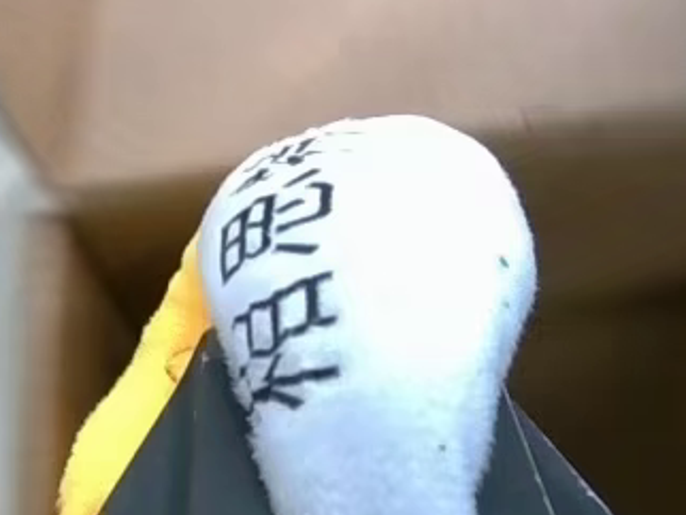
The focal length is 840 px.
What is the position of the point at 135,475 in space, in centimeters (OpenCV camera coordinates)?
(-1.6, 1.7, 6.5)

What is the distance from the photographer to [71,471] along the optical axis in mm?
93

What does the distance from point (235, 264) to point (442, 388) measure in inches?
0.88

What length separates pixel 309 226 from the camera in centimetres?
7.2

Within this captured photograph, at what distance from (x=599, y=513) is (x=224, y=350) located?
3.3cm

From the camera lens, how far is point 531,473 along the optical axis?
66 millimetres

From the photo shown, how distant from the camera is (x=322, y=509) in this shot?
0.06 meters

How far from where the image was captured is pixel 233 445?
66 millimetres

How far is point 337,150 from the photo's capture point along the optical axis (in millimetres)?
78

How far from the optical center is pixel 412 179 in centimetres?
7.4

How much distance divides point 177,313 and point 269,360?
38 mm

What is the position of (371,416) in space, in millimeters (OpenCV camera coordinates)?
(2, 12, 62)

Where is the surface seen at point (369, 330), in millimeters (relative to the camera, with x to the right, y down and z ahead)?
(2, 6, 65)

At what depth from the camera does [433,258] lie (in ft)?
0.23

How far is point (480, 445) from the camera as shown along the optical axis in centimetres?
6.5
